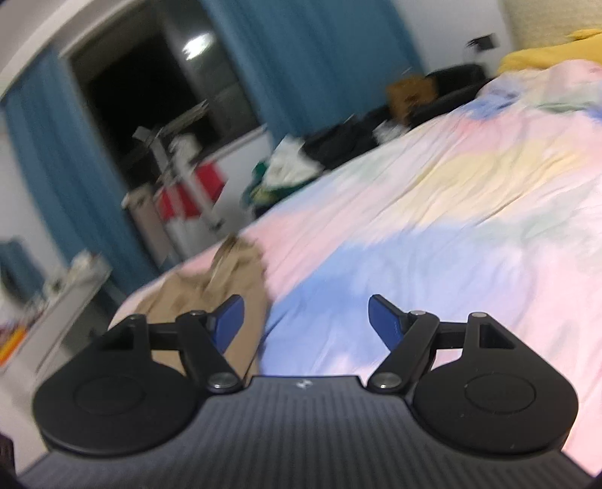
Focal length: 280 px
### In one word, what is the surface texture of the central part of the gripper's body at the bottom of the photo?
Ribbed

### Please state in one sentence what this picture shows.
The picture shows a bedroom viewed from behind a black gripper, with a tan cloth lying on a bed with a pastel cover.

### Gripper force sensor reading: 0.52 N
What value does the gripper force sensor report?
The gripper force sensor reports 0.52 N.

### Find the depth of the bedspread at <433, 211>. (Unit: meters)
The depth of the bedspread at <433, 211> is 0.43 metres.

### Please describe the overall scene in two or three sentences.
The scene is an indoor room containing a large bed, with a brown fabric item resting near its edge. Blue curtains hang beside a dark window in the background, and assorted items are piled on the far side of the bed. A white surface holding several blurry objects stands at the left.

